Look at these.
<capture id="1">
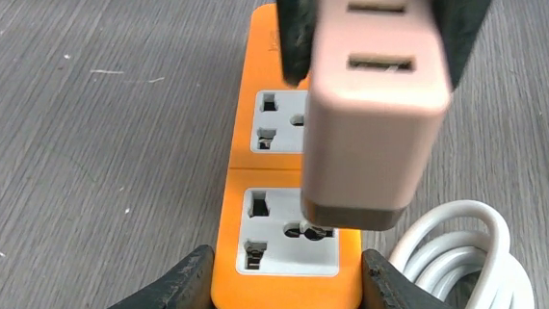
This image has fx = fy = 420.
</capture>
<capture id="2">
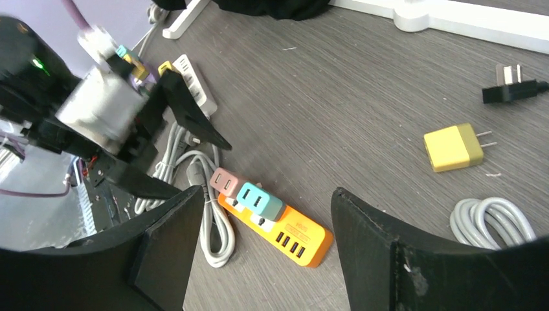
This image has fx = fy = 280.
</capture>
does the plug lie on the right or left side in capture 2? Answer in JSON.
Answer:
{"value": "right"}
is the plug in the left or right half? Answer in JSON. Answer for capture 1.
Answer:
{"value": "right"}
